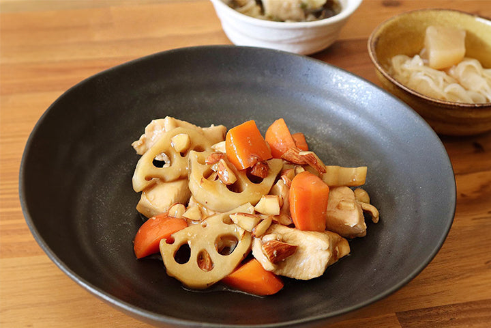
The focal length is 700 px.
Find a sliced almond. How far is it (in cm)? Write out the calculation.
Pixel: (304, 158)
Endpoints: (285, 152), (324, 166)
Size in pixels = sqrt((324 - 285)**2 + (166 - 152)**2) = 41 px
Actual size ~ 2.3 cm
Distance = focal length * actual size / size in pixels = 700 * 2.3 / 41 = 39.3 cm
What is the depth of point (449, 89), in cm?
45.2
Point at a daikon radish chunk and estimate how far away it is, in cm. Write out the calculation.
Pixel: (444, 46)
Endpoints: (440, 69), (447, 27)
Size in pixels = sqrt((447 - 440)**2 + (69 - 27)**2) = 43 px
Actual size ~ 2.8 cm
Distance = focal length * actual size / size in pixels = 700 * 2.8 / 43 = 45.6 cm
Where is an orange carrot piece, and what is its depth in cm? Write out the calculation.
Pixel: (254, 279)
Endpoints: (223, 278), (283, 284)
Size in pixels = sqrt((283 - 223)**2 + (284 - 278)**2) = 60 px
Actual size ~ 2.9 cm
Distance = focal length * actual size / size in pixels = 700 * 2.9 / 60 = 33.8 cm
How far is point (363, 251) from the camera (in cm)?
36.2
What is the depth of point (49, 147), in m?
0.38
